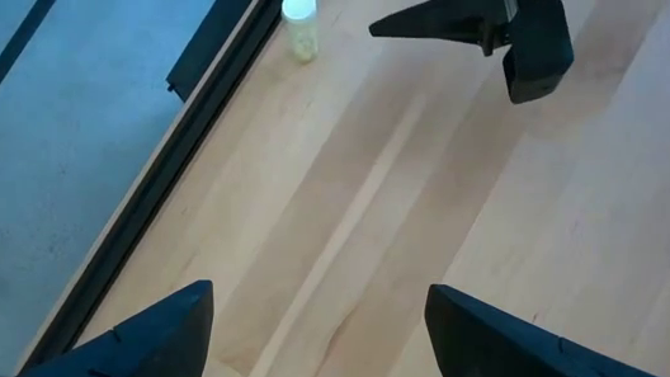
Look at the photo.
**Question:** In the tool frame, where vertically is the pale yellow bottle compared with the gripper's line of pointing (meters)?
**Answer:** 0.093 m up

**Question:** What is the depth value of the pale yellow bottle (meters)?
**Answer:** 0.350 m

